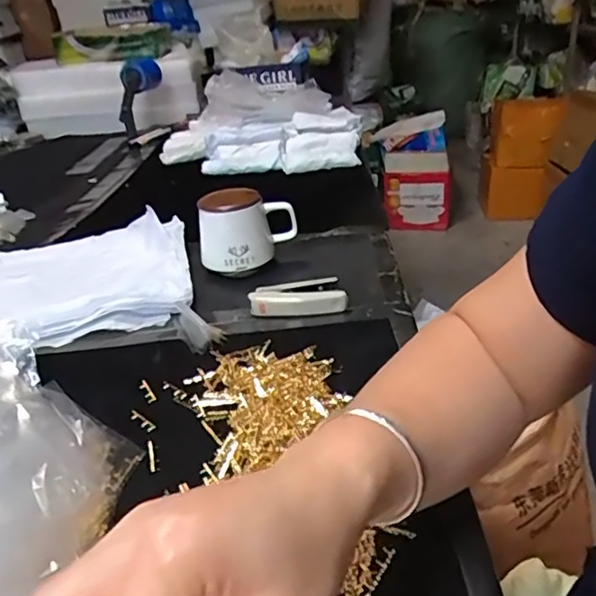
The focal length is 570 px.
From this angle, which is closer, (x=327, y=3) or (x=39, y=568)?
(x=39, y=568)

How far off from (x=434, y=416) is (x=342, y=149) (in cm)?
84.4

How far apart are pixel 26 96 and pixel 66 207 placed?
73.7cm

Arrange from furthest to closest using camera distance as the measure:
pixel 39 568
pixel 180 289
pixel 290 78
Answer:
pixel 290 78
pixel 180 289
pixel 39 568

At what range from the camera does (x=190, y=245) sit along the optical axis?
75.1 cm

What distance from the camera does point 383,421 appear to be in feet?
0.875

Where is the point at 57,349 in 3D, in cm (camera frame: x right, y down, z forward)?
(-23.9, 5.1, 56.8)

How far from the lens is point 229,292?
65.5 cm

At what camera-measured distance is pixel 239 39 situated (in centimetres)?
151.4

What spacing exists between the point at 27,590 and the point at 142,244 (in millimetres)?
515

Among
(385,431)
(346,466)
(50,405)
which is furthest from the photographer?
(50,405)

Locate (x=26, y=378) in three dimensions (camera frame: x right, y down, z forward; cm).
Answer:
(-24.6, 7.3, 51.9)

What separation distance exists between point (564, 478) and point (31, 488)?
0.601 meters

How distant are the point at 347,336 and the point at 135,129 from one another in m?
1.069

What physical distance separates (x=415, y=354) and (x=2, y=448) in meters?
0.270

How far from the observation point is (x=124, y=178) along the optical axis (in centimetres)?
112.3

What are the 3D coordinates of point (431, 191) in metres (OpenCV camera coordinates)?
(0.543, -0.433, 2.324)

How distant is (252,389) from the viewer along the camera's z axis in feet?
1.550

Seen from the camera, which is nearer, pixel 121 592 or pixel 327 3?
pixel 121 592

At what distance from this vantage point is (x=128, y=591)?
6.81 inches

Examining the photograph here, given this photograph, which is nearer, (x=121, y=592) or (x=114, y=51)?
(x=121, y=592)

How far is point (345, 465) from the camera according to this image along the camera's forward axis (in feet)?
0.762

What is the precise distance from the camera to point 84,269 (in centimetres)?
72.2
